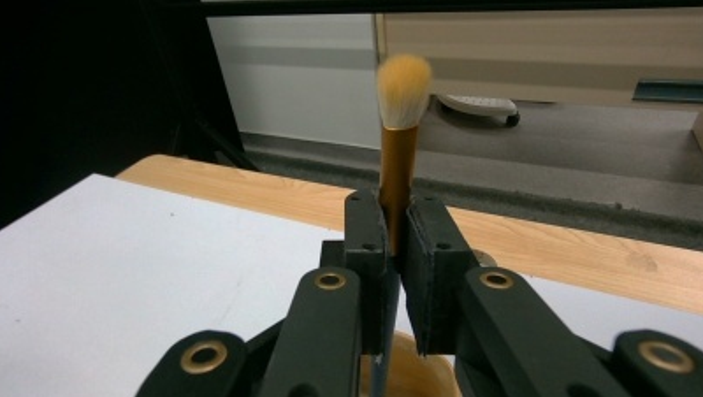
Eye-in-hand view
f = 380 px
Prompt: Along the viewing direction, how far away is the brush at pixel (401, 153)?
A. 35.1 inches B. 3.6 inches C. 16.4 inches D. 7.6 inches
Response: B. 3.6 inches

Prompt: Which is closer to where the photo was taken from, the cup at pixel (415, 375) or the surface at (443, 318)?
A. the cup at pixel (415, 375) B. the surface at (443, 318)
Response: B. the surface at (443, 318)

Prompt: If you stretched a string from the cup at pixel (415, 375) straight to the brush at pixel (401, 153), how long would it be?
A. 13.8 inches B. 26.3 inches C. 50.3 inches D. 7.2 inches
Response: D. 7.2 inches

Prompt: Estimate how far from the lens the surface at (443, 380) is.
A. 4.4 inches B. 1.3 inches C. 2.4 inches D. 8.1 inches
Response: D. 8.1 inches

Prompt: Along the camera's optical axis, how much farther is the surface at (278, 139) than the surface at (570, 37)?
A. 11.5 inches B. 7.4 inches C. 27.9 inches D. 17.9 inches
Response: C. 27.9 inches

Prompt: How far back from the lens is the surface at (672, 290)?
A. 5.8 inches B. 12.6 inches C. 1.2 inches D. 2.7 inches
Response: B. 12.6 inches

